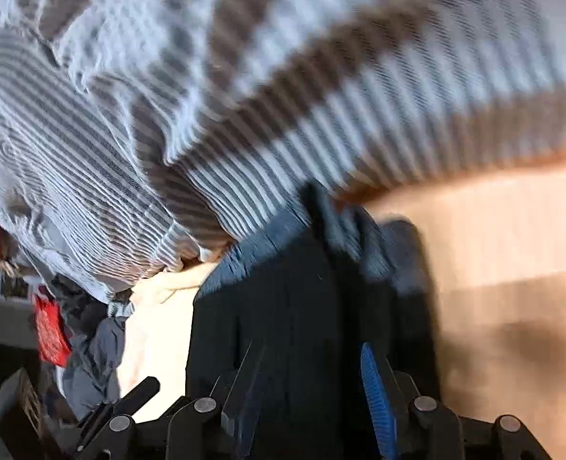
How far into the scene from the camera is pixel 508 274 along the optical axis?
15.0 cm

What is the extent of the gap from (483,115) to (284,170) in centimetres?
14.5

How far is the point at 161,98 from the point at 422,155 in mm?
186

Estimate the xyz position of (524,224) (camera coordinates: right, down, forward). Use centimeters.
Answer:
(15.9, -1.0, 15.1)

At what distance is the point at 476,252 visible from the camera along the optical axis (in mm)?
171

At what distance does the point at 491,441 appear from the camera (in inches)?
1.93

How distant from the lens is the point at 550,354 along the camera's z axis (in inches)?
4.39

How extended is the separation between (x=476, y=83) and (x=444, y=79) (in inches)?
0.72

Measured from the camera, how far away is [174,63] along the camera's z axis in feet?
0.53

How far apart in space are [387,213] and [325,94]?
0.378 ft

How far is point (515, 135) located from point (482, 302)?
11.1cm

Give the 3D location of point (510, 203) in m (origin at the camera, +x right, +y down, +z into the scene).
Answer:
(0.155, -0.024, 0.162)

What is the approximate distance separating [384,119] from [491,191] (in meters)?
0.10

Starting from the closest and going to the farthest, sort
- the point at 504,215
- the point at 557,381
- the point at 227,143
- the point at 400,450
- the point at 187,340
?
the point at 400,450, the point at 557,381, the point at 504,215, the point at 227,143, the point at 187,340

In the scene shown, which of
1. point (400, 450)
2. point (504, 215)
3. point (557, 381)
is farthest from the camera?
point (504, 215)

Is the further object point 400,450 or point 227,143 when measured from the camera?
point 227,143

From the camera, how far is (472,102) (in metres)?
0.13

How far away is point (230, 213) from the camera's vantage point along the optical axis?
307 mm

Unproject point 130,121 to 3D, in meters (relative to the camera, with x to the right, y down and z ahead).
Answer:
(-0.128, -0.094, 0.215)

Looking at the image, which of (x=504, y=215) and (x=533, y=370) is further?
(x=504, y=215)

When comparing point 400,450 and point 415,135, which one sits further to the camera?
point 415,135

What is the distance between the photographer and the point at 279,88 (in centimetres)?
16.5

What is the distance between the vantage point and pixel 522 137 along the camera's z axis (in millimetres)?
134
